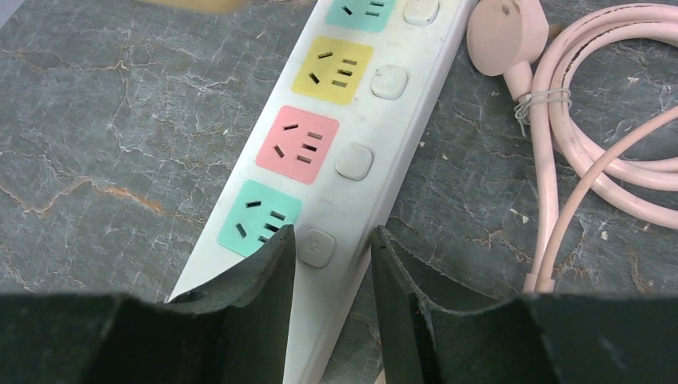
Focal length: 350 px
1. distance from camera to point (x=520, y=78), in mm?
About 157 mm.
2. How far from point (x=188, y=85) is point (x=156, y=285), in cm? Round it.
About 13 cm.
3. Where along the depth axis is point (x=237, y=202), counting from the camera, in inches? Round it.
About 7 in.
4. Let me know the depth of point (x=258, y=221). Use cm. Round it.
About 16 cm.
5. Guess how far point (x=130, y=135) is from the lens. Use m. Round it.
About 0.24 m.
